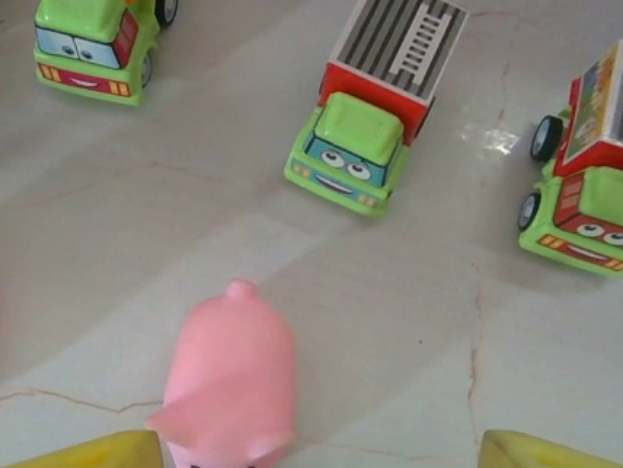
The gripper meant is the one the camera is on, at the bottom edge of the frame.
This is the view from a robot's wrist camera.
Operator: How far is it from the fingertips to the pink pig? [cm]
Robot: 3.7 centimeters.
